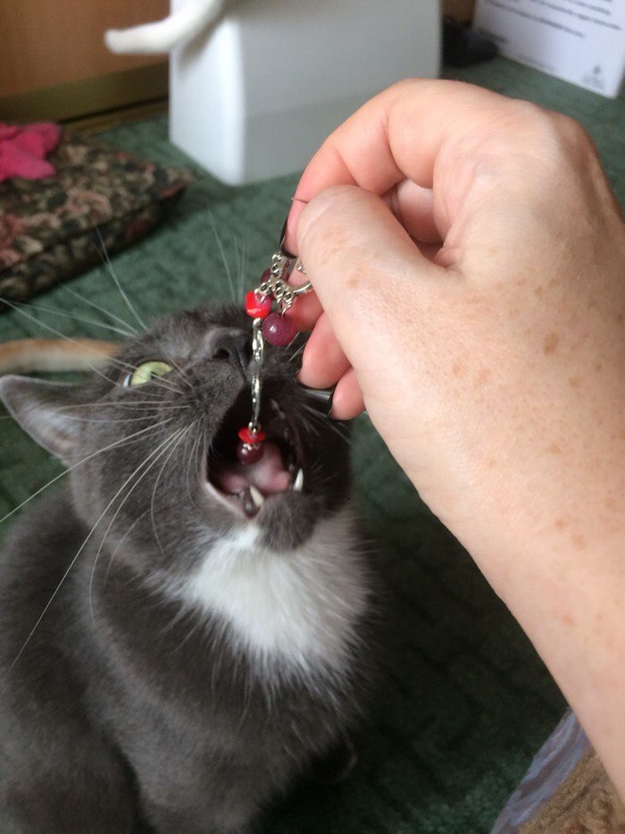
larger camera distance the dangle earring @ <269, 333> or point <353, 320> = The dangle earring @ <269, 333>
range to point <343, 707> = 32.7 centimeters
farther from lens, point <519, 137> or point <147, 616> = Point <147, 616>
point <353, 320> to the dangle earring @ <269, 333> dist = 4.1 centimeters
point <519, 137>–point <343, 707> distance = 16.9 centimeters
